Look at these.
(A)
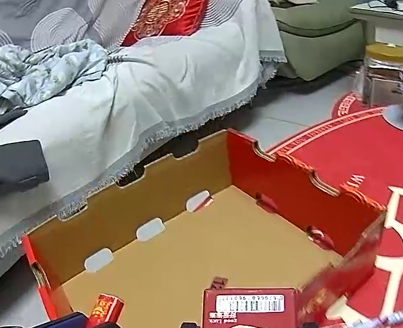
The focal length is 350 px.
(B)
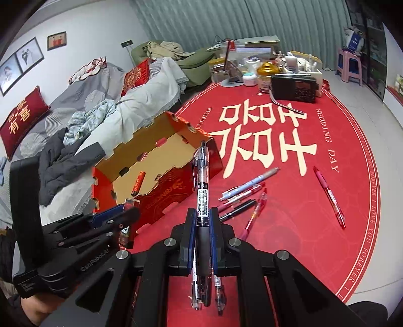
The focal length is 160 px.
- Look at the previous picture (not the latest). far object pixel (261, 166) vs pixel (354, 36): Pixel (354, 36).
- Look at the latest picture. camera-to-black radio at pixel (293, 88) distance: 0.4 metres.
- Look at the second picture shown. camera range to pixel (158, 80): 1.3 metres.
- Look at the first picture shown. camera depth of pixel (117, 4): 1.6 metres.
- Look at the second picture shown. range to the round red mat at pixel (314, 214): 0.2 metres.
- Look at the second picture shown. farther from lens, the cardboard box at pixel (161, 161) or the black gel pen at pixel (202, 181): The cardboard box.
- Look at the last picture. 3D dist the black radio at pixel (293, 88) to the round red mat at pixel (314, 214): 0.4 metres.
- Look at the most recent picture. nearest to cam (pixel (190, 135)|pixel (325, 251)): Pixel (325, 251).
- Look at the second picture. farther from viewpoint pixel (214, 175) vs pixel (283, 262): Pixel (214, 175).
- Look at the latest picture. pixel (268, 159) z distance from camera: 0.3 metres.
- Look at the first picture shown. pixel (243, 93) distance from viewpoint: 1.5 metres.
